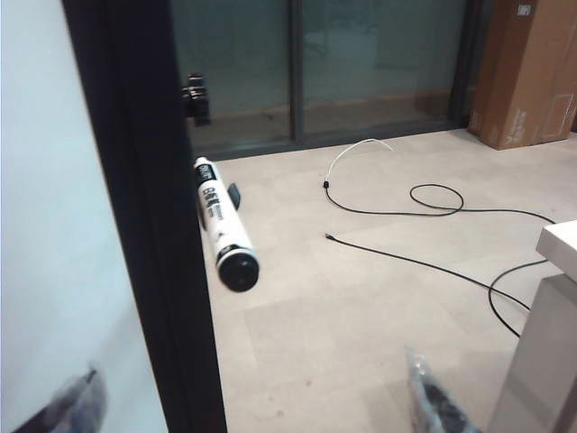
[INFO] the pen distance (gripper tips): 79 mm.
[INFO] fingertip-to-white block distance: 354 mm.
